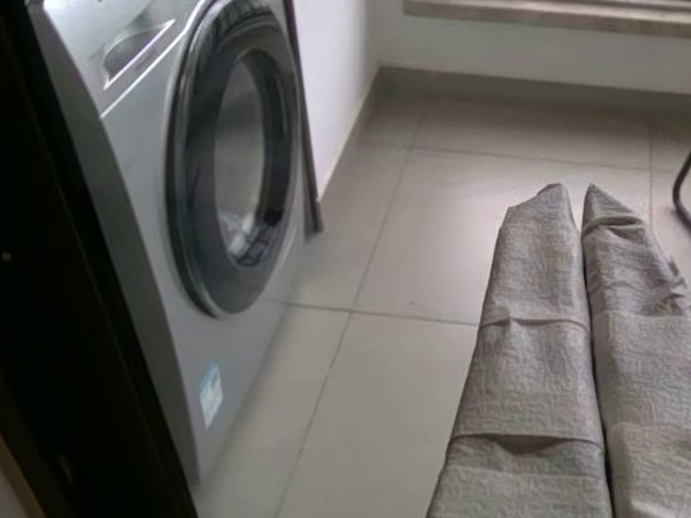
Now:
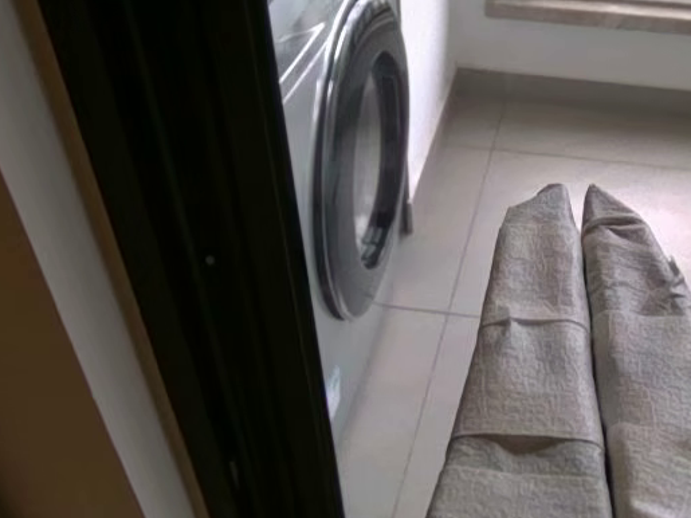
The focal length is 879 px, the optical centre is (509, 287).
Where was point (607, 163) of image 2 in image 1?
[527, 160]
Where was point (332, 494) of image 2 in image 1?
[177, 490]
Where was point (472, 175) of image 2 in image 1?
[389, 173]
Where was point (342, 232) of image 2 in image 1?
[205, 228]
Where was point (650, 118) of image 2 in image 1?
[571, 115]
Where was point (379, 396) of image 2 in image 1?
[274, 394]
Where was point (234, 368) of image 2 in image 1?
[53, 364]
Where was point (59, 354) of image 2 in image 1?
out of view
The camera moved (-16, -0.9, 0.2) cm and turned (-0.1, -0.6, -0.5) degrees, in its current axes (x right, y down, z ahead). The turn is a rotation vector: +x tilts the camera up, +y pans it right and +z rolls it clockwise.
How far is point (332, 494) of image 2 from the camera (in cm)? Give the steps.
In image 1: (177, 490)
Lens distortion: small
Corrected for the turn = (177, 490) rotated by (0.1, 0.6, 0.5) degrees = (186, 485)
Parallax in x = 186 - 332 = -146 px
Pixels from centre = 186 - 509 = -323 px
Depth = (focal length · move right - pixels from centre · move ahead) / parallax = (879 · (-16) - (-323) · 0.2) / (-146) = (-14064 - (-64.6)) / (-146) = -13999.4 / (-146) = 95.9 cm
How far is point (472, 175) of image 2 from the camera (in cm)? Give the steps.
In image 1: (389, 173)
Lens distortion: small
Corrected for the turn = (389, 173) rotated by (0.1, 0.6, 0.5) degrees = (399, 171)
Parallax in x = 399 - 472 = -73 px
Pixels from centre = 399 - 509 = -110 px
Depth = (focal length · move right - pixels from centre · move ahead) / parallax = (879 · (-16) - (-110) · 0.2) / (-73) = (-14064 - (-22)) / (-73) = -14042 / (-73) = 192.4 cm
